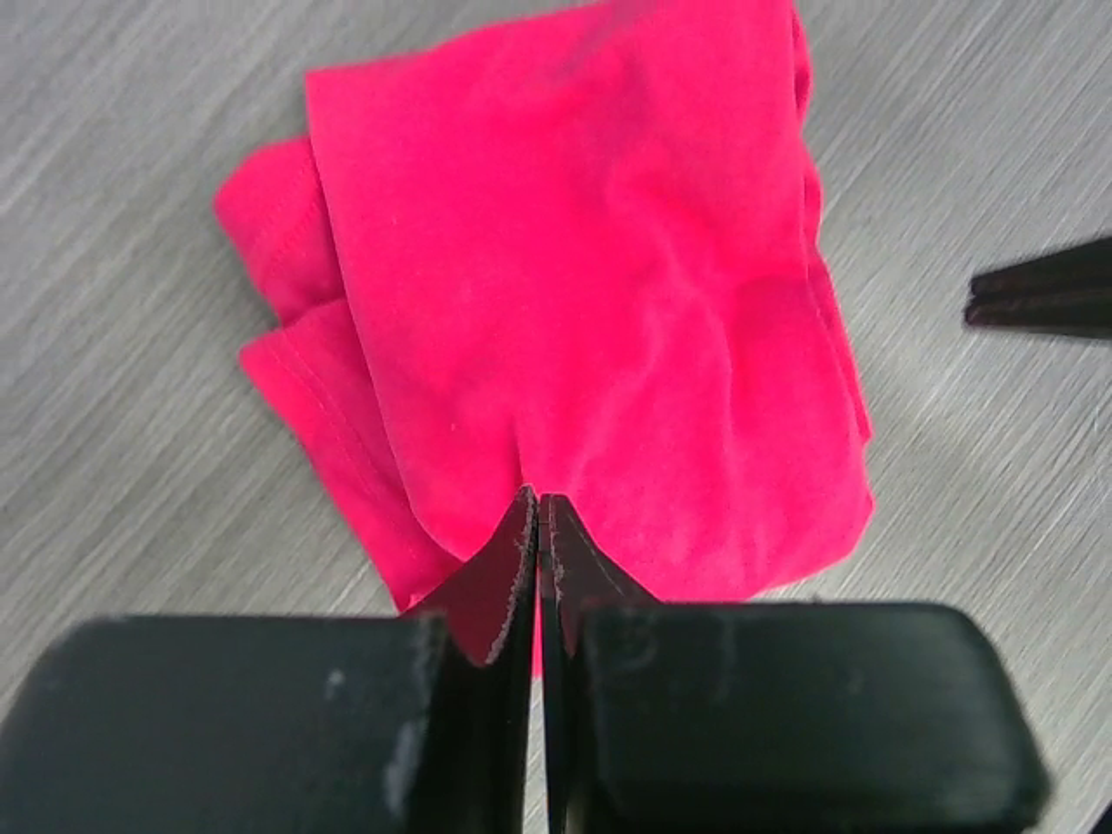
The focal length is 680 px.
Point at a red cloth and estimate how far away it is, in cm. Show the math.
Position in the image: (530, 251)
Opposite edges: (248, 371), (827, 274)
Apparent span = sqrt((827 - 248)**2 + (371 - 274)**2) = 587 px
Real span ~ 18.8 cm
Distance = focal length * real span / apparent span = 680 * 18.8 / 587 = 21.8 cm
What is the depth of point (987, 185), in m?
0.279
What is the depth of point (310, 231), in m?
0.208
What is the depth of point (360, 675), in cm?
3.2
